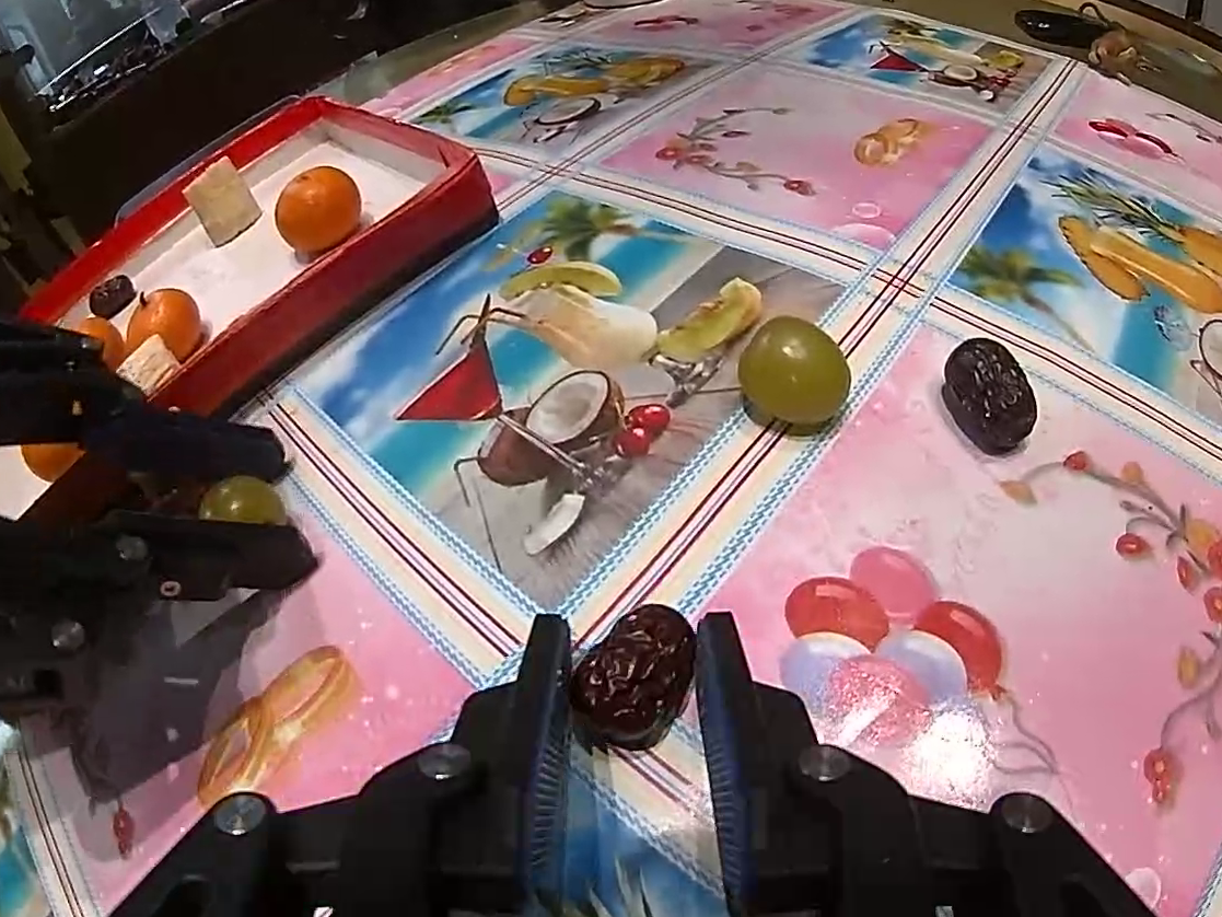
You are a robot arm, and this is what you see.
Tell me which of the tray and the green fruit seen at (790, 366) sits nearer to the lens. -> green fruit
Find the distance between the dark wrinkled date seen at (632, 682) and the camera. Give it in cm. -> 11.5
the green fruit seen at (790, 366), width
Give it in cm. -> 2.6
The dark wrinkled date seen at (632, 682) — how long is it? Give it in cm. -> 2.9
